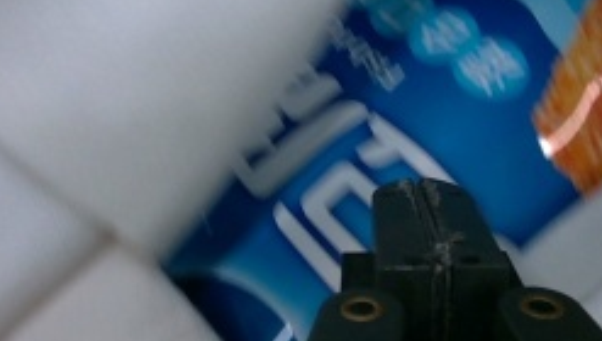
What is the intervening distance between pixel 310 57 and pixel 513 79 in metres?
0.049

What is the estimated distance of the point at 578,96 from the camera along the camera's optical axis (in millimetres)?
116

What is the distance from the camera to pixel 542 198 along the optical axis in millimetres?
113

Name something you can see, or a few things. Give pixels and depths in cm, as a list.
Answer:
- packet (469, 49): 12.3 cm

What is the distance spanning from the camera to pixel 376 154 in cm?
11.9

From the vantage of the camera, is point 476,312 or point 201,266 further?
point 201,266

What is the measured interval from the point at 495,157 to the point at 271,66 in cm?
5.7

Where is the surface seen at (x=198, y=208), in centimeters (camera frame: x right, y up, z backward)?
(-2.4, -0.9, -13.0)

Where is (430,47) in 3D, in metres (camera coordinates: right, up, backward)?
(0.031, 0.030, -0.125)

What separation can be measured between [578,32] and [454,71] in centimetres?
3.2

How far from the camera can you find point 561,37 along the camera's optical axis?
0.120m

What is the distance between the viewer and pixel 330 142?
12.3 cm

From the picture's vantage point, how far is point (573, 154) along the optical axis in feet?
0.376

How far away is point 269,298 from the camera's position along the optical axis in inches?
4.54

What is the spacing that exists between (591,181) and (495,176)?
23 mm

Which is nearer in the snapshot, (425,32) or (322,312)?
(322,312)

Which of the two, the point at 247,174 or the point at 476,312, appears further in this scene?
the point at 247,174

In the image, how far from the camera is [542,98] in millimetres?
117
